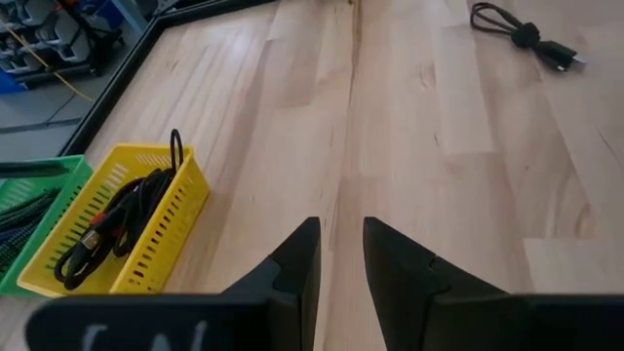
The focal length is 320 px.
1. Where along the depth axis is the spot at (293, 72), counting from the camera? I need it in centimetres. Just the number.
41.2
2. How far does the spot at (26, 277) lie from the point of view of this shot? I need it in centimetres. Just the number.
26.6
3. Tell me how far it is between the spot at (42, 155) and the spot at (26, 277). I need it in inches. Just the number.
98.2
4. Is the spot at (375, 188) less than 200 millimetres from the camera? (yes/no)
no
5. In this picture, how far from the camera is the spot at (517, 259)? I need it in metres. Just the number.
0.217
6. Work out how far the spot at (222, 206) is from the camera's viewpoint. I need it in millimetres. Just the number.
321
